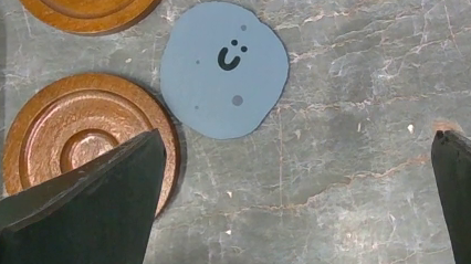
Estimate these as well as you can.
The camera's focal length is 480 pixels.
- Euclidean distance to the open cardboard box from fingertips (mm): Open cardboard box not visible.
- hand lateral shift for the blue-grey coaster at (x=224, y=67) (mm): left by 48
